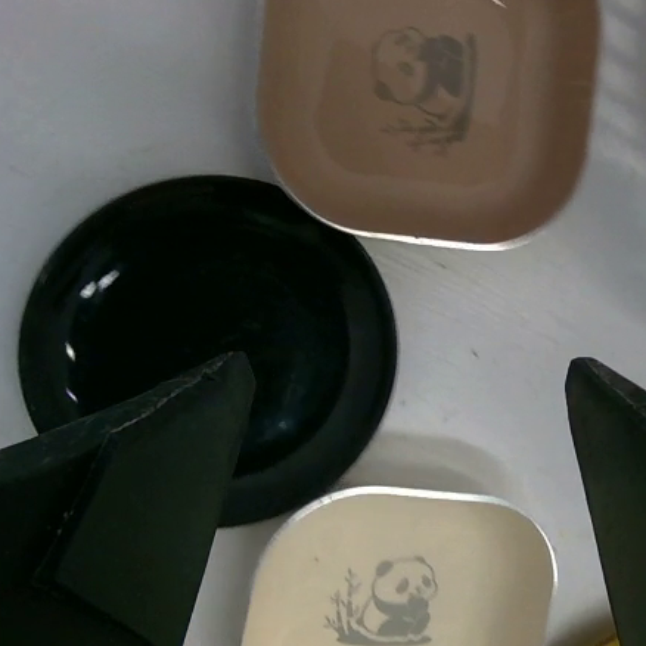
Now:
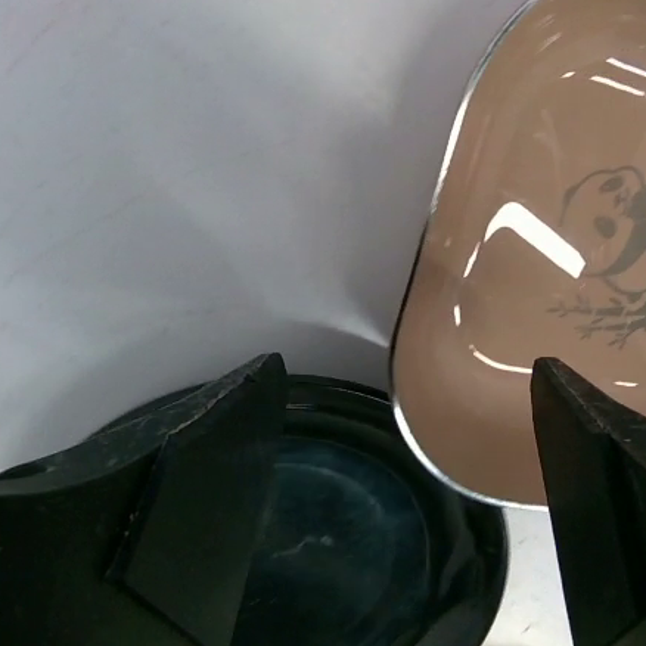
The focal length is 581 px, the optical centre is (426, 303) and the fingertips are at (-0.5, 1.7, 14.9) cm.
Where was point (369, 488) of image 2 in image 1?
[280, 276]
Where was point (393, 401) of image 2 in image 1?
[277, 180]
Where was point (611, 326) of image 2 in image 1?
[432, 140]
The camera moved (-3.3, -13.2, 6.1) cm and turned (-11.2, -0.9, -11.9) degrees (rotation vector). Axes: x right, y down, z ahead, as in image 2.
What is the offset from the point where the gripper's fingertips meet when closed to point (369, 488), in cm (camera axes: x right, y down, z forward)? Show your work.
Same point in image 1: (280, 276)
Lens distortion: small
Without the rotation = (280, 276) rotated by (11.2, 0.9, 11.9) degrees = (306, 131)
Disparity in y = 131 − 488 = -357 px
Pixels from centre = 131 − 303 = -172 px
Depth = (focal length × move down − pixels from centre × move ahead) ÷ disparity = (581 × (-13.2) − (-172) × 6.1) ÷ (-357) = (-7669.2 − (-1049.2)) ÷ (-357) = -6620 ÷ (-357) = 18.5 cm
Right of the camera = (x − centre x) × depth ÷ focal length = (369 − 426) × 18.5 ÷ 581 = -1.8 cm
Down from the camera = (y − centre y) × depth ÷ focal length = (488 − 303) × 18.5 ÷ 581 = 5.9 cm
From the fingertips = (right, down, depth) − fingertips = (-1.8, 5.9, 18.5) − (-0.5, 1.7, 14.9) = (-1.3, 4.2, 3.6) cm
Would the fingertips close on that exact spot? no
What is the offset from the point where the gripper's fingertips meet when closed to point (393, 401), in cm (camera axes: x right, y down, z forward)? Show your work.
Same point in image 1: (277, 180)
Lens distortion: small
Without the rotation = (277, 180) rotated by (11.2, 0.9, 11.9) degrees = (319, 26)
Disparity in y = 26 − 401 = -375 px
Pixels from centre = 26 − 303 = -277 px
Depth = (focal length × move down − pixels from centre × move ahead) ÷ disparity = (581 × (-13.2) − (-277) × 6.1) ÷ (-375) = (-7669.2 − (-1689.7)) ÷ (-375) = -5979.5 ÷ (-375) = 15.9 cm
Right of the camera = (x − centre x) × depth ÷ focal length = (393 − 426) × 15.9 ÷ 581 = -0.9 cm
Down from the camera = (y − centre y) × depth ÷ focal length = (401 − 303) × 15.9 ÷ 581 = 2.7 cm
From the fingertips = (right, down, depth) − fingertips = (-0.9, 2.7, 15.9) − (-0.5, 1.7, 14.9) = (-0.4, 1.0, 1.0) cm
Would the fingertips close on that exact spot? maybe
